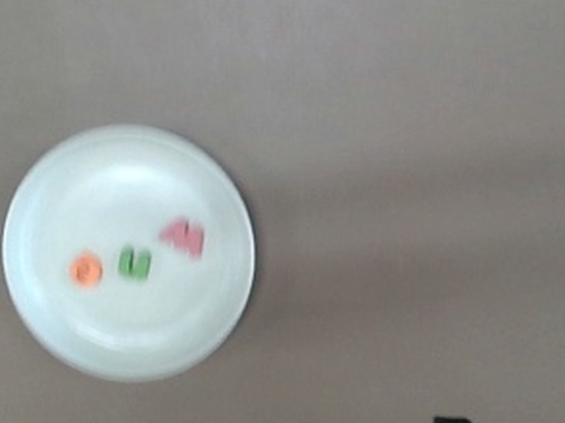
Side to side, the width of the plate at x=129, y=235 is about 19.8 cm.
